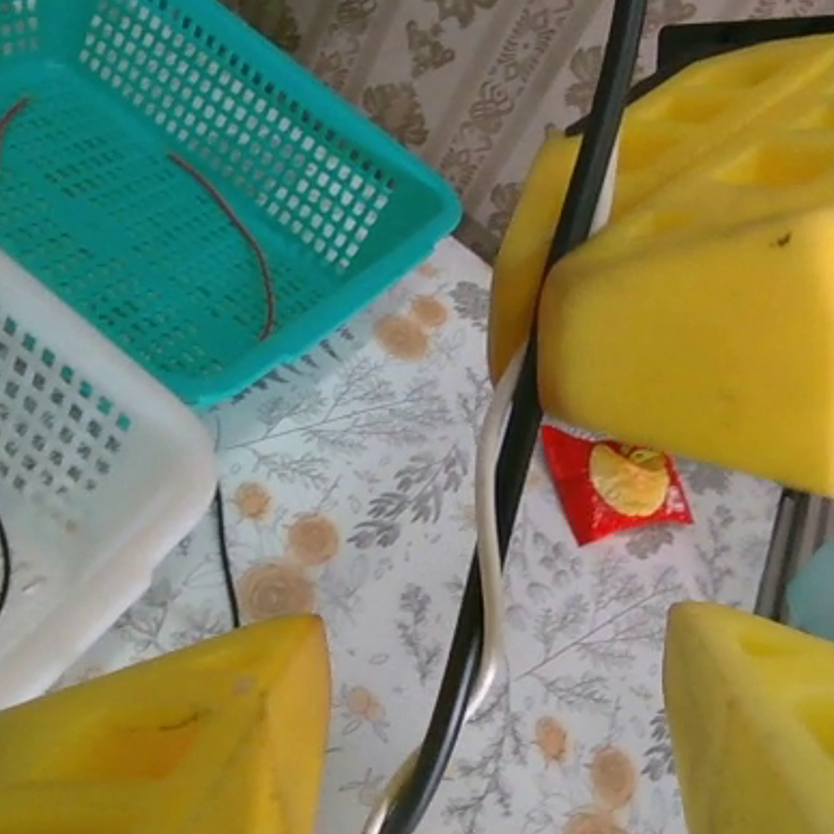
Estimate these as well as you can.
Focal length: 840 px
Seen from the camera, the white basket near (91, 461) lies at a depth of 35 cm.
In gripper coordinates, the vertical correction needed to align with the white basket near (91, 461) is 13 cm down.
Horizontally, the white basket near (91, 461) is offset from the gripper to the left.
